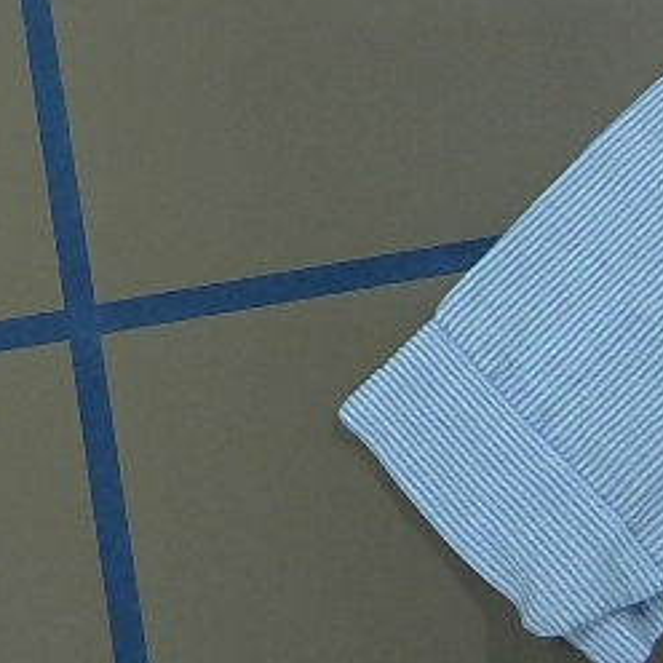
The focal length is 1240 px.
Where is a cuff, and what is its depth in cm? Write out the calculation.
Pixel: (501, 495)
Edge pixels: (384, 367), (648, 654)
Size in the image = sqrt((648 - 384)^2 + (654 - 367)^2) = 390 px
Actual size ≈ 11.5 cm
Depth = focal length * actual size / size in the image = 1240 * 11.5 / 390 = 36.6 cm
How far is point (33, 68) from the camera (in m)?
0.421
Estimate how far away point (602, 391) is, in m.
0.395
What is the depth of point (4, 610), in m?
0.377
